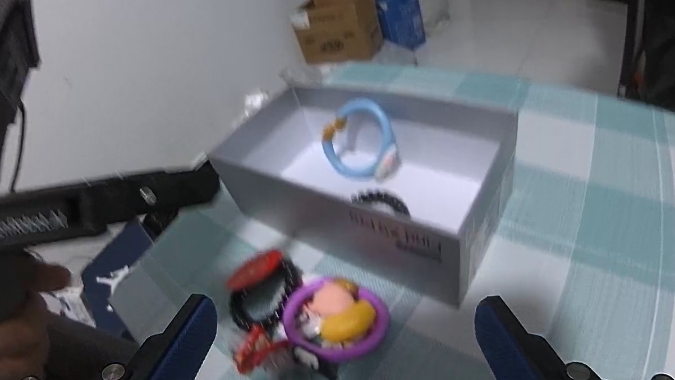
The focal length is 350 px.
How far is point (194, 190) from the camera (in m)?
0.143
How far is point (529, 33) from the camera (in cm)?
129.3
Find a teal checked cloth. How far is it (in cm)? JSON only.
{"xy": [616, 253], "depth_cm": 15.9}
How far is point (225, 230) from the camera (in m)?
0.263
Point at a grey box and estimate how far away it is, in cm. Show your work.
Position in the image: (454, 175)
Endpoints: (327, 252), (394, 93)
Size in pixels = √((394 − 327)² + (252 − 93)²) = 173 px
True size ≈ 11.4 cm
Depth = focal length × true size / size in pixels = 350 × 11.4 / 173 = 23.1 cm
